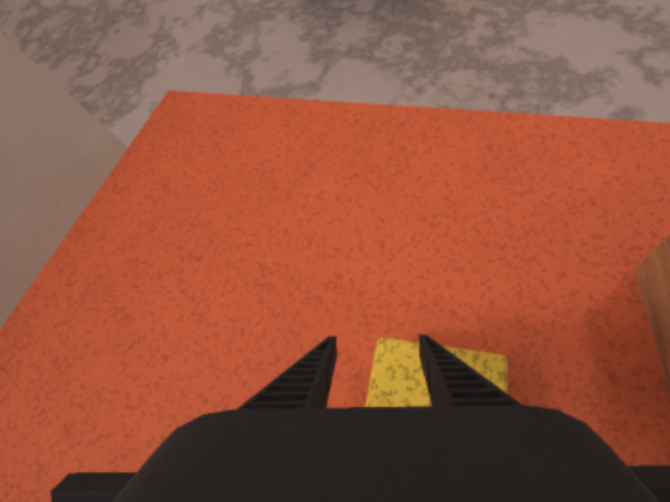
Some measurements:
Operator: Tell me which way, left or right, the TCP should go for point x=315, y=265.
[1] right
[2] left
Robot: [2] left
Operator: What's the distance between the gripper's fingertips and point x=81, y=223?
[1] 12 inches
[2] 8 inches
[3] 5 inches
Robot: [1] 12 inches
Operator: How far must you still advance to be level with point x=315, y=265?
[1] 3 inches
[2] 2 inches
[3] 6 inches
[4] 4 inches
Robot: [4] 4 inches
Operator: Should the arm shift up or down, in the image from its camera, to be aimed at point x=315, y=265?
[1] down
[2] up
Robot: [2] up
